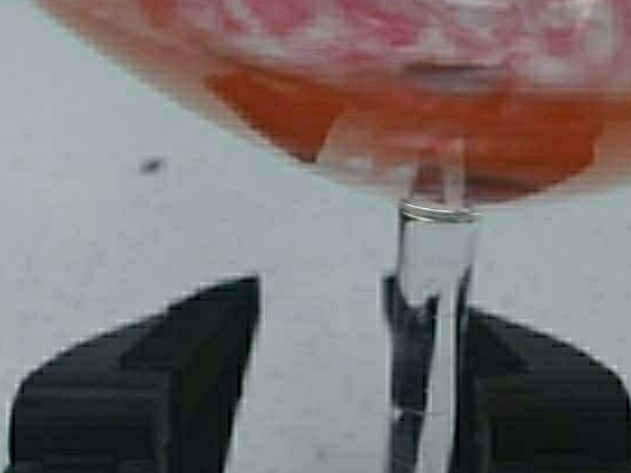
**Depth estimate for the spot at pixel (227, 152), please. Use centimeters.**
29.8 centimeters

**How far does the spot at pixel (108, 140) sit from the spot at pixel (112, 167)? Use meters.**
0.018 meters

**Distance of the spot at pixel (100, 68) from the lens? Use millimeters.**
375 millimeters

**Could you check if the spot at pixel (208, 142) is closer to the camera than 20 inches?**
yes

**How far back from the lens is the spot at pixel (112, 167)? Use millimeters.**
297 millimeters

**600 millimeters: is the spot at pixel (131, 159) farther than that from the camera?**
no

